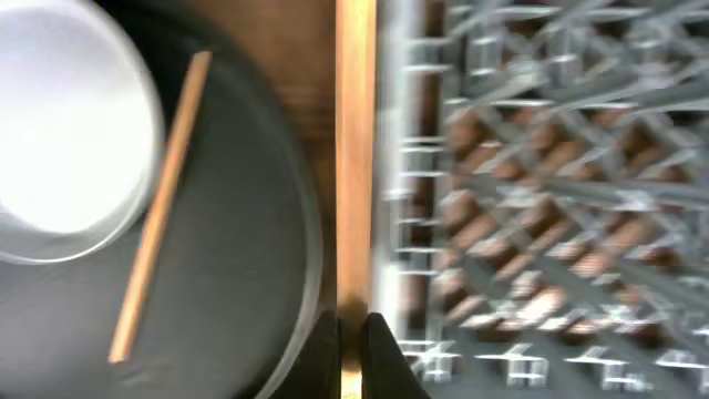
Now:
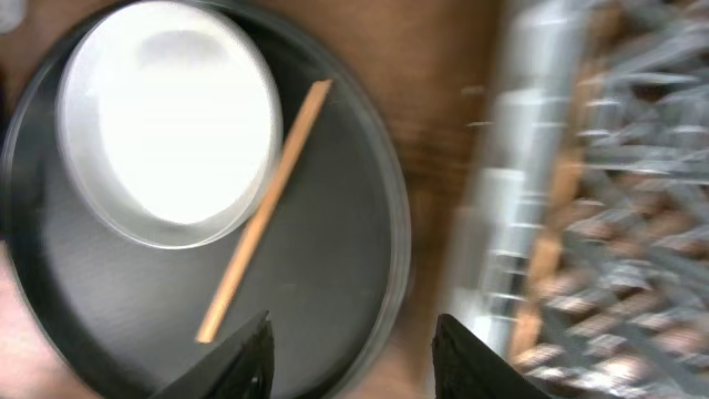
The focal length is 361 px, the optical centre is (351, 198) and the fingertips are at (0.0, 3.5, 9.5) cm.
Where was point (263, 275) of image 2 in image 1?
[173, 273]
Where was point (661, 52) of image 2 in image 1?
out of view
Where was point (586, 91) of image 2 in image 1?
[464, 31]
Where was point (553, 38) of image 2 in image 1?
out of view
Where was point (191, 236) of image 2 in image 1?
[82, 242]
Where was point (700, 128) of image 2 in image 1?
[572, 55]
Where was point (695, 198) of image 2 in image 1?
[580, 124]
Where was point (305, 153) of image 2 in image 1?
[197, 133]
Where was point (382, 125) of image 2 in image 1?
[269, 91]
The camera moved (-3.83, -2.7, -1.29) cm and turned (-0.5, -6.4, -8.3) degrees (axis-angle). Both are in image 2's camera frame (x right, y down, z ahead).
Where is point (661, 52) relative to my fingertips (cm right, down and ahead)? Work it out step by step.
Same point in image 1: out of view, so can't triangulate
Depth ≈ 21.7 cm
Right of the camera ≈ 18.9 cm
Down from the camera ≈ -8.9 cm
From the fingertips = (right, down, depth) - fingertips = (18.9, -8.9, 21.7) - (0.0, 3.5, 9.5) = (18.9, -12.4, 12.2) cm
Is that point where the fingertips would close? no
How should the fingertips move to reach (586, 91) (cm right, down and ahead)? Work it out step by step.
Same point in image 1: (464, 31)
Lens distortion: small
Corrected for the turn = (464, 31) rotated by (0.5, 6.4, 8.3) degrees = (535, 41)
Parallax in x = 535 - 586 = -51 px
Pixels from centre = 535 - 351 = 184 px
Depth = (focal length × move right - pixels from centre × move ahead) / parallax = (361 × (-3.83) - 184 × (-1.29)) / (-51) = (-1382.63 - (-237.36)) / (-51) = -1145.27 / (-51) = 22.5 cm
Right of the camera ≈ 14.9 cm
Down from the camera ≈ -6.7 cm
From the fingertips = (right, down, depth) - fingertips = (14.9, -6.7, 22.5) - (0.0, 3.5, 9.5) = (14.9, -10.2, 13.0) cm
Is that point where the fingertips would close? no
